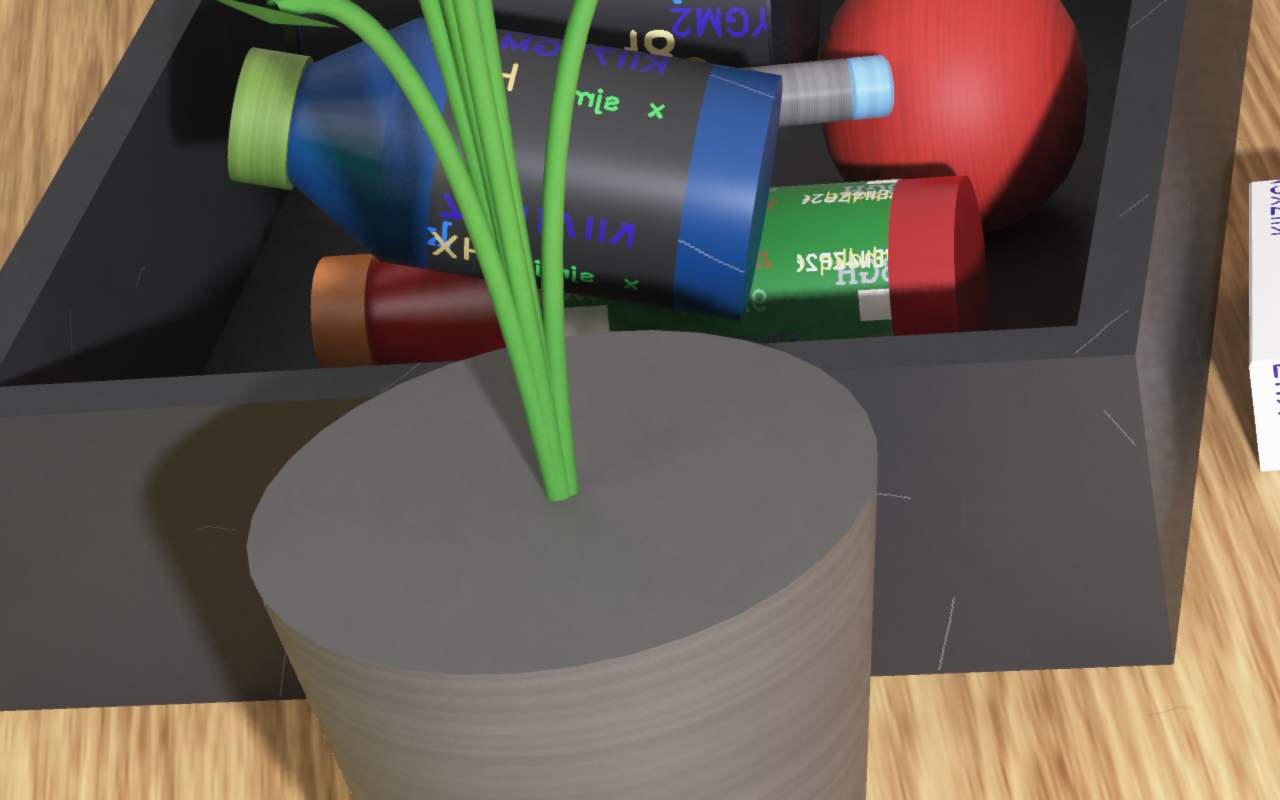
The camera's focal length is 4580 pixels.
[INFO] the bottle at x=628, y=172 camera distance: 986 mm
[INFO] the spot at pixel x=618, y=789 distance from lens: 812 mm
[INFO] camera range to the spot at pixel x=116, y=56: 1298 mm
